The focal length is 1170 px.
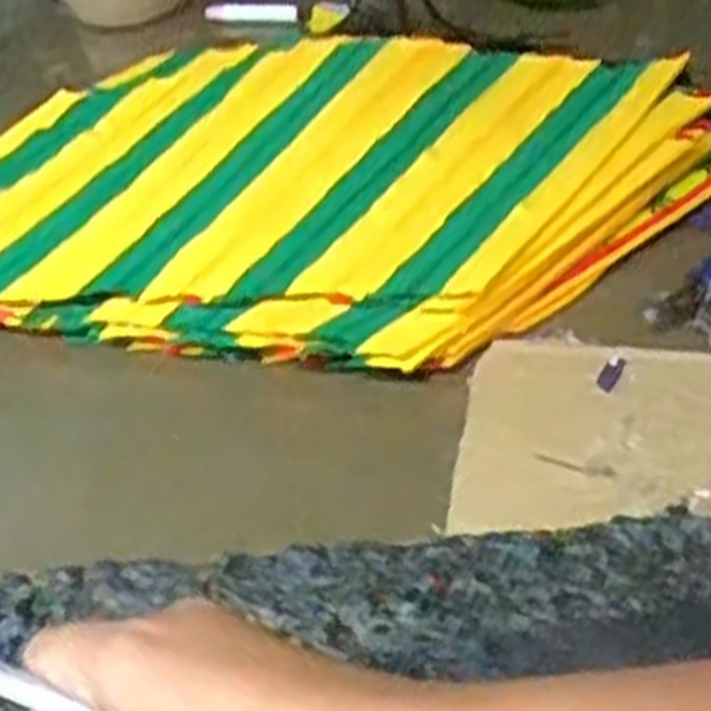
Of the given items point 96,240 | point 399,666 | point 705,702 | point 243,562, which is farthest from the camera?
point 96,240

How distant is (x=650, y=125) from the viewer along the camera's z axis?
0.510 meters

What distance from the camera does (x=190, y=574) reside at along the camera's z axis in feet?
1.301

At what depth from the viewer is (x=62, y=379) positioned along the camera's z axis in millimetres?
495

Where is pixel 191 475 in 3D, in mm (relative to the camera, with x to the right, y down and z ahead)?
(-64, 48, 465)

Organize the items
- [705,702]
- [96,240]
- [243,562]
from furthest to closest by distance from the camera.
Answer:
[96,240]
[243,562]
[705,702]

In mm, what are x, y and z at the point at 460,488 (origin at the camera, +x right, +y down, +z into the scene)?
(38, 48, 413)

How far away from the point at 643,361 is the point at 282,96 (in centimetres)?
22.1

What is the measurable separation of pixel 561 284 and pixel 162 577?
0.197 meters

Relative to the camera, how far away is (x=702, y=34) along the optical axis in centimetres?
90.7

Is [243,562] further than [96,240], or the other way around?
[96,240]

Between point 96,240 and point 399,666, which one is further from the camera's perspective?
point 96,240

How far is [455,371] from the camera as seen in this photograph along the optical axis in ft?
1.492

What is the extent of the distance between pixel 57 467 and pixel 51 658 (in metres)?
0.176

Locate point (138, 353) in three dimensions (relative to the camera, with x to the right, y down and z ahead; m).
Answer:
(-0.089, 0.000, 0.494)

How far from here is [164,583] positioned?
396mm

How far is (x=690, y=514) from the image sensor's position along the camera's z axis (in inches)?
15.38

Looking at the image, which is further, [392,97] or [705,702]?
[392,97]

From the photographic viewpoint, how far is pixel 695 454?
412 mm

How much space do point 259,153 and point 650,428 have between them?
23.7 centimetres

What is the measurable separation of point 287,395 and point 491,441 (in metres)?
0.089

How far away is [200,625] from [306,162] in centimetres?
28.0

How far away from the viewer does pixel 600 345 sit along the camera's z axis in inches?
17.90
